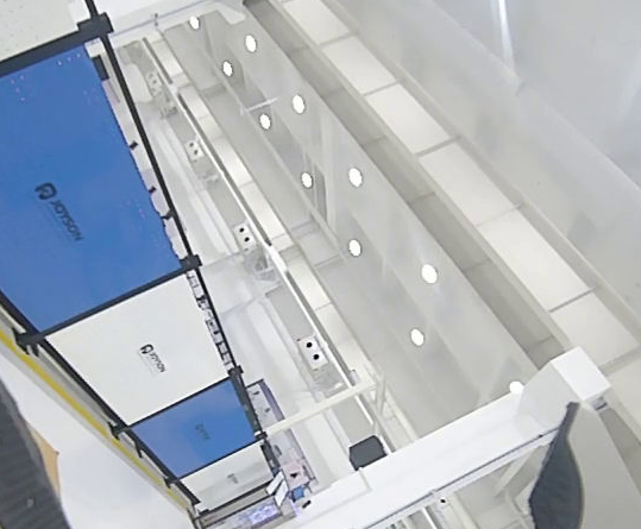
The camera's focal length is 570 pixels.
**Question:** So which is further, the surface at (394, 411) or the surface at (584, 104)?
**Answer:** The surface at (394, 411)

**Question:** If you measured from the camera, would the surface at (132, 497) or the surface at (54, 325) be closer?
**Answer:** The surface at (54, 325)

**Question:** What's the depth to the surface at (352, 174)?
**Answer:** Approx. 11.07 meters

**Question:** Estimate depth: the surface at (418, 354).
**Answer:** Approx. 10.21 meters

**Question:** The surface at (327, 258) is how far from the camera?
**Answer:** Approx. 11.01 meters

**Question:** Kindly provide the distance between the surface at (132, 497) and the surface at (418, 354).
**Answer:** Approx. 7.05 meters

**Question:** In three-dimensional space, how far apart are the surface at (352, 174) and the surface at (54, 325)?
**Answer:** Approx. 8.26 meters

